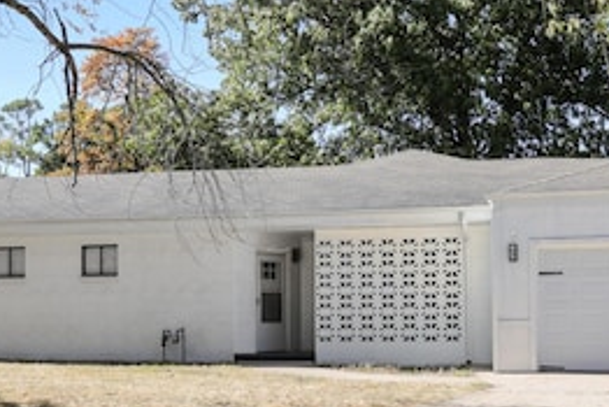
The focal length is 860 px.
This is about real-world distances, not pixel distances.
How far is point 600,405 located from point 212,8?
16696mm

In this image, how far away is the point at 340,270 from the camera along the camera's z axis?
14.8m

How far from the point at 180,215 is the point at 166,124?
729cm

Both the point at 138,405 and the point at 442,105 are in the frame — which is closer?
the point at 138,405

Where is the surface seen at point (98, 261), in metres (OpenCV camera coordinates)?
(-3.80, 1.11, 16.14)

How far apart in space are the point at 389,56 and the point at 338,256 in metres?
10.6

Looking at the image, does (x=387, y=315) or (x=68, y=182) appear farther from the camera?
(x=68, y=182)

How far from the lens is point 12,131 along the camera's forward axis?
144 feet

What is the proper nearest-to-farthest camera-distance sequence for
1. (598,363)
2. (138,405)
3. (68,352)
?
(138,405), (598,363), (68,352)

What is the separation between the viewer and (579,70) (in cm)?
2517

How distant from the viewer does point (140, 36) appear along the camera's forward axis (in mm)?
8655

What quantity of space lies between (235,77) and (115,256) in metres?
11.4

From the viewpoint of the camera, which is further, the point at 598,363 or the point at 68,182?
the point at 68,182

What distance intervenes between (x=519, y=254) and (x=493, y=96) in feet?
43.3

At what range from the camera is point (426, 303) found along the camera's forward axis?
566 inches

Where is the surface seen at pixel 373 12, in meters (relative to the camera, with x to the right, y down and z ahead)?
(1.79, -4.83, 22.90)

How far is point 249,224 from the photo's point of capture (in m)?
15.2

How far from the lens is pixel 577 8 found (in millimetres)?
20998

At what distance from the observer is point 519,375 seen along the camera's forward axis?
12426 mm

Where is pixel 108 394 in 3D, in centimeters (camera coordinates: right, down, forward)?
(-226, 221, 988)

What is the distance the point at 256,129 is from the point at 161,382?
53.7 ft

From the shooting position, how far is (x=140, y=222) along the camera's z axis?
15377 millimetres

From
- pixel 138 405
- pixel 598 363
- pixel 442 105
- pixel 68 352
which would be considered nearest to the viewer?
pixel 138 405
